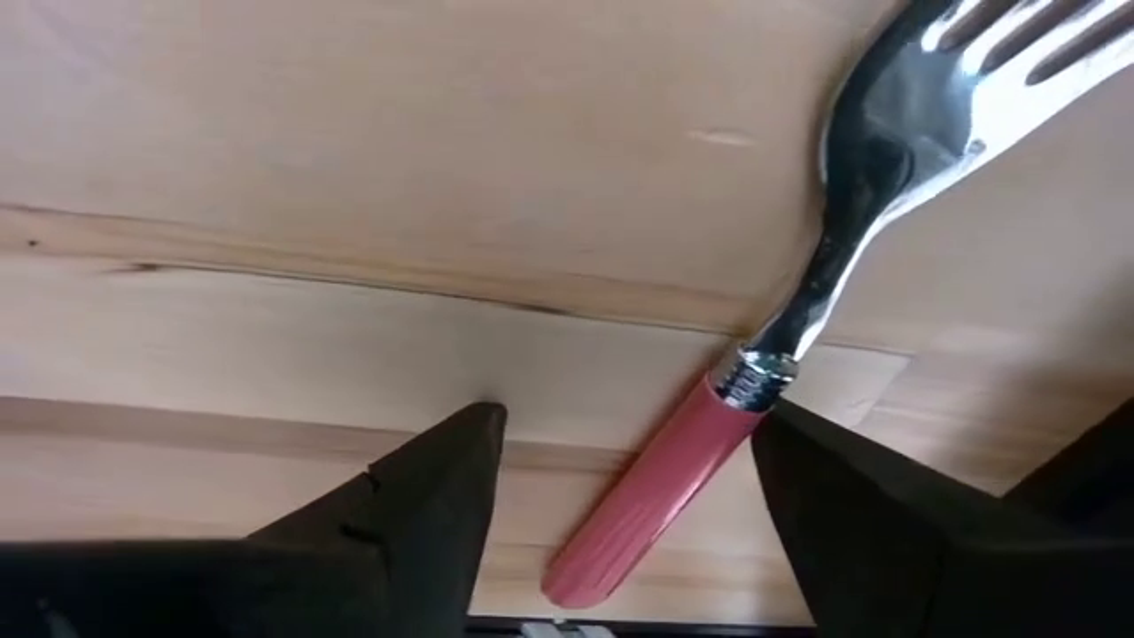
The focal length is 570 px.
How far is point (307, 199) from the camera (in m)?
0.077
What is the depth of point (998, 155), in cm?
7.7
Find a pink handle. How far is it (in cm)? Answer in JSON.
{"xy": [706, 427], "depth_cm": 10.1}
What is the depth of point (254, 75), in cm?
6.8
